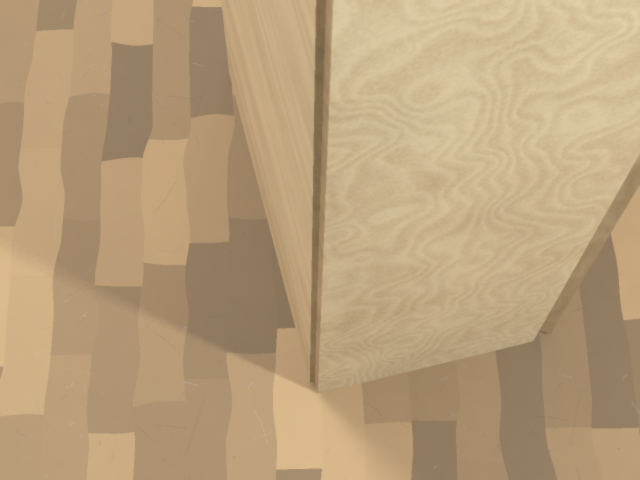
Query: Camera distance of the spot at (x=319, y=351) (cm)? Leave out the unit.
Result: 68.4
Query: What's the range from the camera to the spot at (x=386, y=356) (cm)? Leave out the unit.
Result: 72.8
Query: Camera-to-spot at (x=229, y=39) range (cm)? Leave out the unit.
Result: 78.9
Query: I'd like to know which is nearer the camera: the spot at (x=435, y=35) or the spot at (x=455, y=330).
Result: spot at (x=435, y=35)
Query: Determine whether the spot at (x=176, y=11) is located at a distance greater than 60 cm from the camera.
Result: Yes
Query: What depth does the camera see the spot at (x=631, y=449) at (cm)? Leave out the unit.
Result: 75.2
